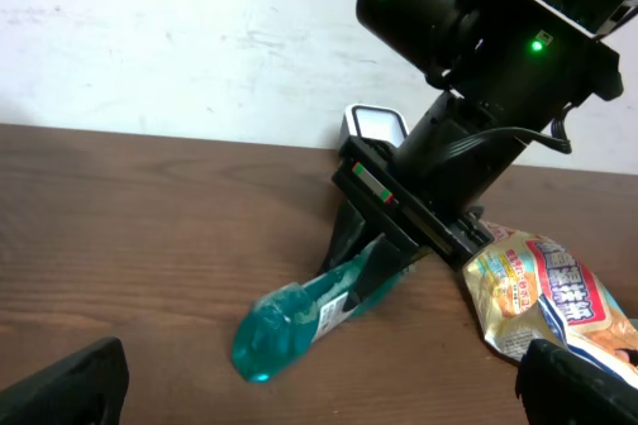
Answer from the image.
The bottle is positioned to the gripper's left.
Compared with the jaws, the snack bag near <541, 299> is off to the right.
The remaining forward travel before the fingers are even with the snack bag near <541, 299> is 204 mm.
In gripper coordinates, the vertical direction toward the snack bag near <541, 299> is down.
